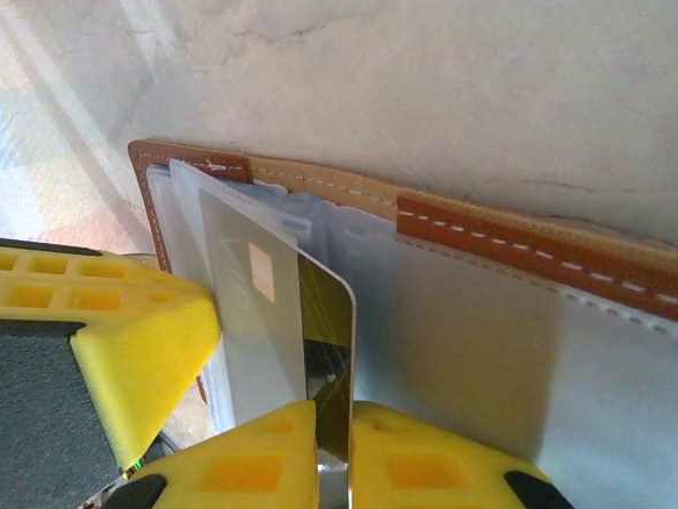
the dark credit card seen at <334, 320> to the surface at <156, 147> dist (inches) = 3
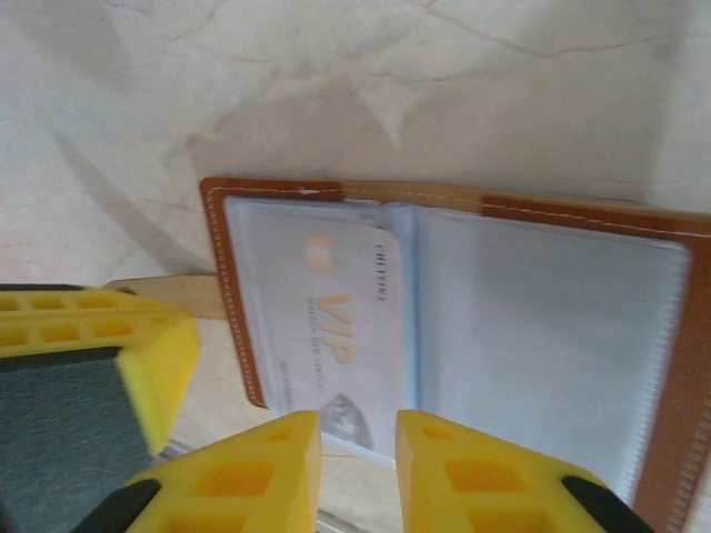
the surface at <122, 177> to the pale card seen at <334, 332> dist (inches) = 4
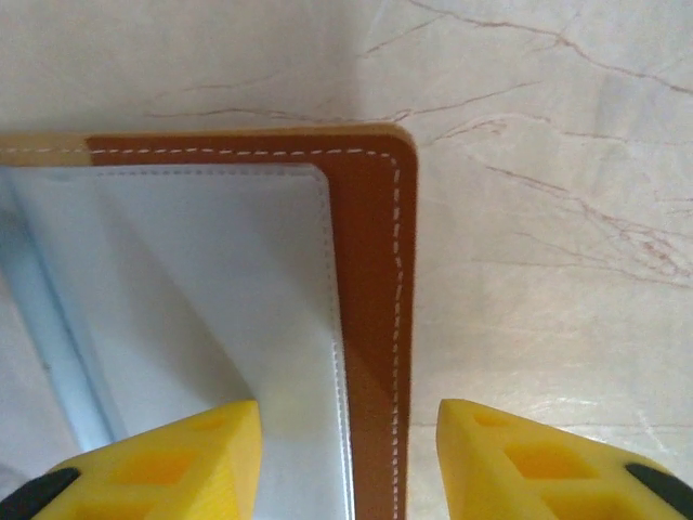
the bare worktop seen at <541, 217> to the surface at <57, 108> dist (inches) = 4
